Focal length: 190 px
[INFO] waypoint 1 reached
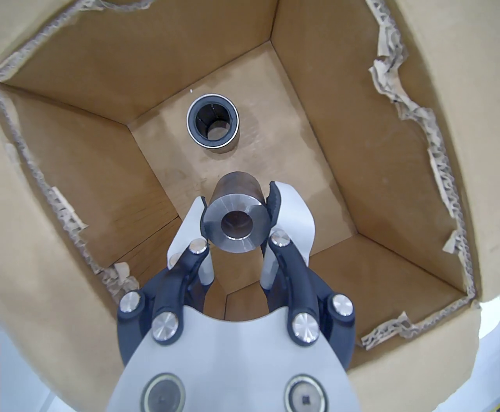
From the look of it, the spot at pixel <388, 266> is 0.18 m from the camera.
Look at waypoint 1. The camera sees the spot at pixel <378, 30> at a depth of 0.09 m.
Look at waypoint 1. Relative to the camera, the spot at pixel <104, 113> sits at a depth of 0.20 m.
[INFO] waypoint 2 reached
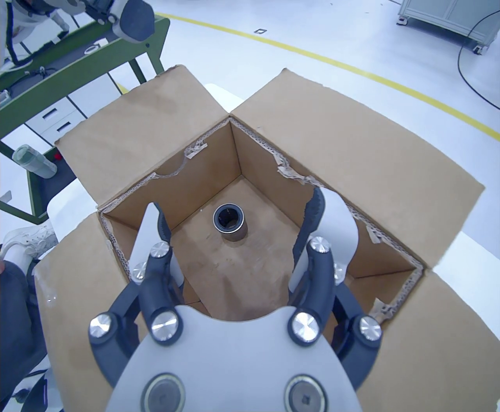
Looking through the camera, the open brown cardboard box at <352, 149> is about 0.21 m away.
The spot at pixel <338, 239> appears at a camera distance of 0.09 m.
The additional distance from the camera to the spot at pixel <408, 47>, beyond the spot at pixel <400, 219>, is 1.39 m.
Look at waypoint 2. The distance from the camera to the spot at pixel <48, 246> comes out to 0.48 m.
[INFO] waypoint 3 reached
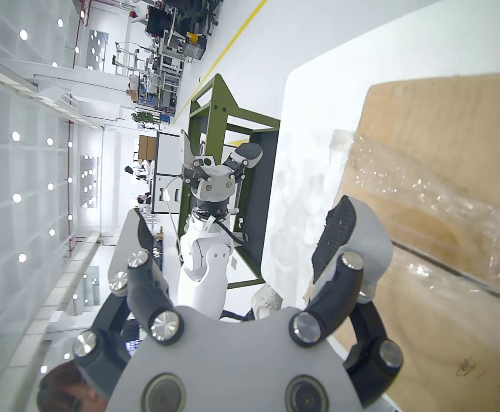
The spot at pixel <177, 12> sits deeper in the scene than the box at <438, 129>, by 3.03 m.
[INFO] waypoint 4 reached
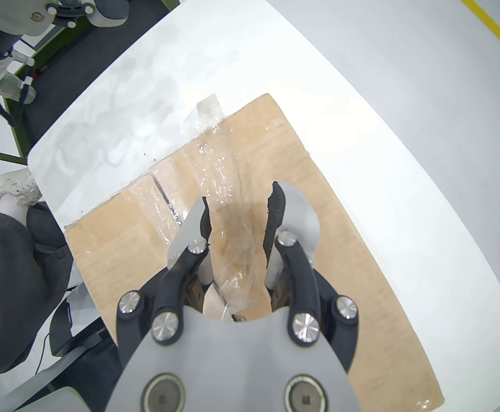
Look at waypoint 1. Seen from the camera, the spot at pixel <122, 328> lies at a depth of 0.06 m.
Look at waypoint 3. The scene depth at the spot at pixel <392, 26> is 0.26 m.
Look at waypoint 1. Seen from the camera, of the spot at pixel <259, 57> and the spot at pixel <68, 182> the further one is the spot at pixel <259, 57>.
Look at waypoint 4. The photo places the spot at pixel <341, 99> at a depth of 0.30 m.
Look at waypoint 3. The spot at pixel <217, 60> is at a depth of 2.98 m.
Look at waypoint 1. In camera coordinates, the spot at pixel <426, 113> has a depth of 0.10 m.
